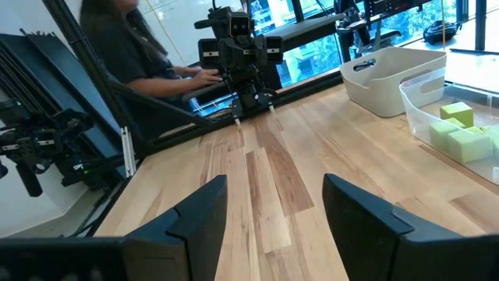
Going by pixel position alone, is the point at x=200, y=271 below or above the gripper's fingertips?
Below.
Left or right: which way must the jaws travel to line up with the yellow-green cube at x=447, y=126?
Right.
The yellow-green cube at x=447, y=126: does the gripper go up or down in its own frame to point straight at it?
Down.
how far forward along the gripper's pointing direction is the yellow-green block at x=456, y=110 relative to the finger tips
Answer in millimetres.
262 mm.
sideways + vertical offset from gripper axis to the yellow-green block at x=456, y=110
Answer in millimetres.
283 mm to the right, 32 mm down.
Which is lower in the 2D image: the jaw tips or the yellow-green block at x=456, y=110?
The jaw tips.
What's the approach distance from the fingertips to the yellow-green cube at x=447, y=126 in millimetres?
203 mm.
